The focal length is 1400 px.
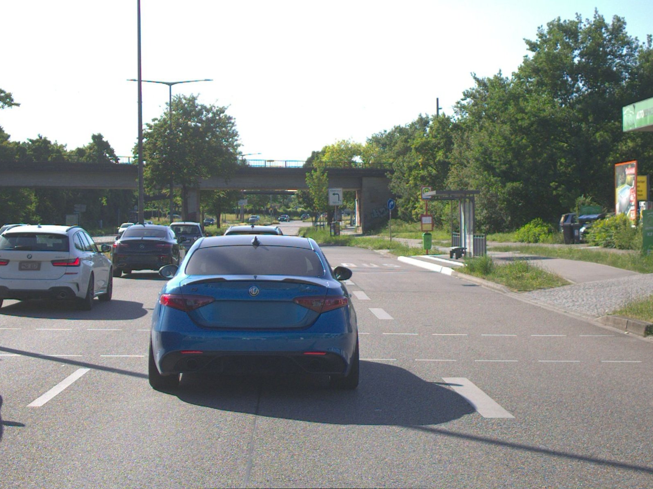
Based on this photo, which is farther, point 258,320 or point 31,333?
point 31,333

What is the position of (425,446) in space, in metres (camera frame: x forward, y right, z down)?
(9.92, 0.70, 1.42)

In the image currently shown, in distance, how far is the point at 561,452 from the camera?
9.58 m

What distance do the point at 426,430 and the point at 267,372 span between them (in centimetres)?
154

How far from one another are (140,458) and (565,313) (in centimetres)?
1696

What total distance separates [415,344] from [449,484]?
1008 cm

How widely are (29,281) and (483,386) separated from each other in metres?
10.9

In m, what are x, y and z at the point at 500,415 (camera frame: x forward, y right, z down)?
(11.43, 1.42, 1.39)

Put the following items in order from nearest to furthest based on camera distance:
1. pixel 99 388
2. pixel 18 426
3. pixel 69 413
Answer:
pixel 18 426 → pixel 69 413 → pixel 99 388

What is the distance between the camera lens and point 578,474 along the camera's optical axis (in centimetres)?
875

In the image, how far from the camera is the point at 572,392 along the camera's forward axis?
13.1 meters

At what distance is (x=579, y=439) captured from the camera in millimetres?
10192

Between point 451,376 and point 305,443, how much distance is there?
4.71 metres

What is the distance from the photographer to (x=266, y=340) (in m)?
11.4

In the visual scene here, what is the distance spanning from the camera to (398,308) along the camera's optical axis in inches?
1030

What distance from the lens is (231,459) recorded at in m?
9.16

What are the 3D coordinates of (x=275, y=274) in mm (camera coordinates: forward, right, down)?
(11832, -434, 257)

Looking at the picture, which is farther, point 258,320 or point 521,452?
point 258,320

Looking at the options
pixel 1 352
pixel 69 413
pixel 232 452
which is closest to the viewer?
pixel 232 452

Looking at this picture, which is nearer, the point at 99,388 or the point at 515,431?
the point at 515,431

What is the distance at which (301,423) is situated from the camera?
10920mm

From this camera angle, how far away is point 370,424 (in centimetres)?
1097

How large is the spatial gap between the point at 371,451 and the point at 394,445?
282 mm
